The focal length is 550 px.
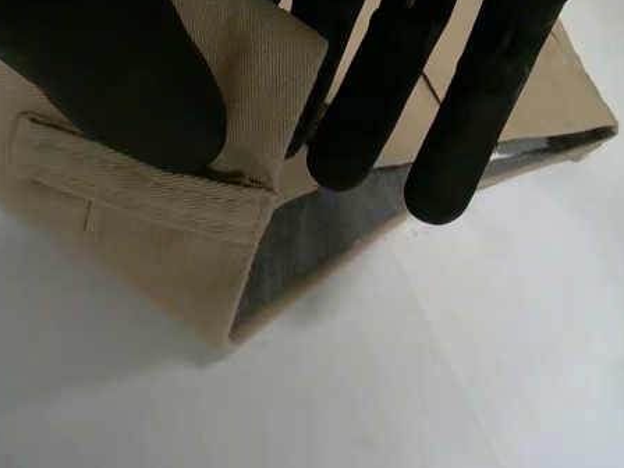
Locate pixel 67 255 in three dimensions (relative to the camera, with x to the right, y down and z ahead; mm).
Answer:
(-63, 6, 137)

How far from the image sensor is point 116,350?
136mm

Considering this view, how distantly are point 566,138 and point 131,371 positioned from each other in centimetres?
28.5

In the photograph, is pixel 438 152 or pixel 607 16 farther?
pixel 607 16

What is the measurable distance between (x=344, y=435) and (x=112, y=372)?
0.236ft

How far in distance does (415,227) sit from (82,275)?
0.132m

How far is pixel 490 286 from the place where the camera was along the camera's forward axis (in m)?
0.236

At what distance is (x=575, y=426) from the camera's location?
232mm

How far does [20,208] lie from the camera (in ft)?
0.439

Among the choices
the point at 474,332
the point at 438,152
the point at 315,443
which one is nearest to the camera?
the point at 438,152

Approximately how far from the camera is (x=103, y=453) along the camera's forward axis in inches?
5.00

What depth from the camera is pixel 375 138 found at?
5.09 inches

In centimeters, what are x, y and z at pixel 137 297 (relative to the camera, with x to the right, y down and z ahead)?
(-4.7, 1.7, 14.4)

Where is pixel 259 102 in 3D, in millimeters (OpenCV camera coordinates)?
(-10, -26, 105)

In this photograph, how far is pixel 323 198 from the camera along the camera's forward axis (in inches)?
7.87

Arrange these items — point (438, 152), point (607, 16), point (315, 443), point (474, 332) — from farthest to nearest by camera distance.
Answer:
point (607, 16) > point (474, 332) > point (315, 443) > point (438, 152)

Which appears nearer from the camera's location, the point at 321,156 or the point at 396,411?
the point at 321,156

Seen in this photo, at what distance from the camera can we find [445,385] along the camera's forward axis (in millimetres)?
199

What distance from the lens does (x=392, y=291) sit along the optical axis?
0.662ft

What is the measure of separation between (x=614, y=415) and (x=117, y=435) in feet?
0.707

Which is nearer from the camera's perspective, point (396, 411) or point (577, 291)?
point (396, 411)

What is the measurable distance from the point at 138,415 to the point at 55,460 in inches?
0.82

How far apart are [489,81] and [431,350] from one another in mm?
111
